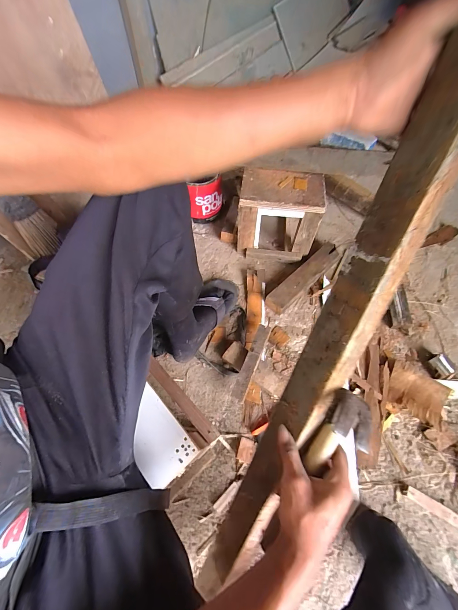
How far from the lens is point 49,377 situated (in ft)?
1.137

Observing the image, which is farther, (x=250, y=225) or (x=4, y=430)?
(x=250, y=225)

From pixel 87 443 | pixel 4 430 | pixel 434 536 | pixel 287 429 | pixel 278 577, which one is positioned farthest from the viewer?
pixel 434 536

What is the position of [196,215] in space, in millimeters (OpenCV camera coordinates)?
(-107, -302, 913)

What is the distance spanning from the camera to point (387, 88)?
28.0 centimetres

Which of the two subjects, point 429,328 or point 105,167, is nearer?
point 105,167

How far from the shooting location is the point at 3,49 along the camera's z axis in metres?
0.614

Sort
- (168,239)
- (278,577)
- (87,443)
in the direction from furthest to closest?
1. (168,239)
2. (87,443)
3. (278,577)

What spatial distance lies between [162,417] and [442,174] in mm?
516

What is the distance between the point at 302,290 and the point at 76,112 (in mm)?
657

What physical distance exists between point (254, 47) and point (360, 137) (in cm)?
80.7

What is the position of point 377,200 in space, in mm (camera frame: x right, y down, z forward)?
(171, -121, 313)

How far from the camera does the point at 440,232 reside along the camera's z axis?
0.943 meters

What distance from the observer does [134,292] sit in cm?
36.7

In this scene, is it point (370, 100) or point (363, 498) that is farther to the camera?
point (363, 498)

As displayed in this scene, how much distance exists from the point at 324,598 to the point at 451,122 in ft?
2.607

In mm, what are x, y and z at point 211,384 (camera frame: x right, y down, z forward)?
(-47, 211, 725)

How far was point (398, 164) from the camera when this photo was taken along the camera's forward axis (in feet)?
0.983

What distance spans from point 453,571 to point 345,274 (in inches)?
27.60

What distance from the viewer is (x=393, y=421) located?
0.680m

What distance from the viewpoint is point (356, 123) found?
0.955 ft

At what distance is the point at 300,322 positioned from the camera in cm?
77.2

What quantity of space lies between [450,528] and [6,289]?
4.344 ft
